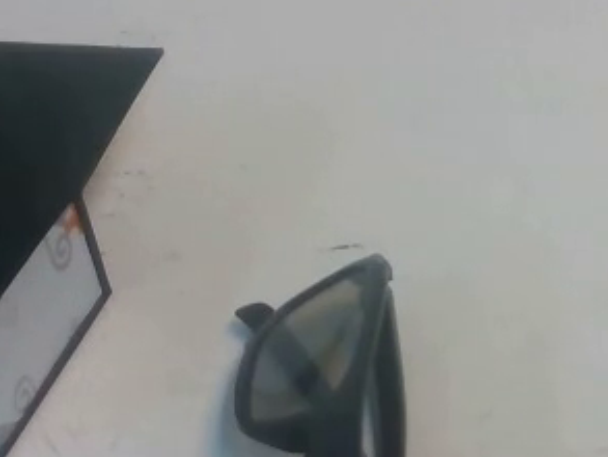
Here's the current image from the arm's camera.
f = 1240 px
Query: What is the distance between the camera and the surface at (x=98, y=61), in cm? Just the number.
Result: 38.5
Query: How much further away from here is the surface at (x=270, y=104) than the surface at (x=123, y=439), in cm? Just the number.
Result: 12.1
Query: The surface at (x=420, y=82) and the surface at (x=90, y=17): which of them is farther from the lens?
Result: surface at (x=90, y=17)
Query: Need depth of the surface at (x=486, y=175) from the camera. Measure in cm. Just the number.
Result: 39.0
